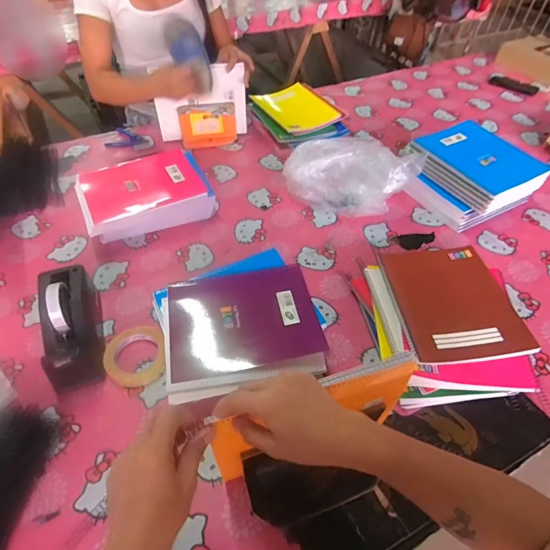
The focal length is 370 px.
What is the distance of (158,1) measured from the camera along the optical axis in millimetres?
1035

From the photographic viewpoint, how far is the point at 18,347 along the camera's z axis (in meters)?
0.67

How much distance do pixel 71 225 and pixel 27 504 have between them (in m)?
0.60

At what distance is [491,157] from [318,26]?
5.997 feet

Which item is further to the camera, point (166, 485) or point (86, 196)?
point (86, 196)

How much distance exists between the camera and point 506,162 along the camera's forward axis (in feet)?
2.99

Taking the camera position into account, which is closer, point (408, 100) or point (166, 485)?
point (166, 485)

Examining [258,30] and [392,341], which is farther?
[258,30]

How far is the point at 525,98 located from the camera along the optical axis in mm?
1365

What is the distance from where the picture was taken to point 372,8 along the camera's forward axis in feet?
7.73

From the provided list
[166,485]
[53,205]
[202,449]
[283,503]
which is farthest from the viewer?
[53,205]

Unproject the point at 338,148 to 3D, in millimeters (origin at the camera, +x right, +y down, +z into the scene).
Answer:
(162, -324, 943)

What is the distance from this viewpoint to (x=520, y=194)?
95.2 centimetres

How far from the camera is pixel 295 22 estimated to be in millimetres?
2135

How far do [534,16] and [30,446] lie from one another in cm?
239.8

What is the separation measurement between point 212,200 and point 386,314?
0.47 meters

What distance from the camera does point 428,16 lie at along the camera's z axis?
6.647ft

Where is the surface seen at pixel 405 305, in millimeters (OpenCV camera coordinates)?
(239, 56, 678)

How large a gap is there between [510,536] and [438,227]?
70.1 cm

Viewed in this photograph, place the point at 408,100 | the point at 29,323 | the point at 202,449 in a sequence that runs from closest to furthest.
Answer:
the point at 202,449
the point at 29,323
the point at 408,100

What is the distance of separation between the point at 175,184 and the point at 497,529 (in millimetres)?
821

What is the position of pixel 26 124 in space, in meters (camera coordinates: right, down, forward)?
(-1.383, -0.834, 2.055)

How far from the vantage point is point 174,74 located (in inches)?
35.62
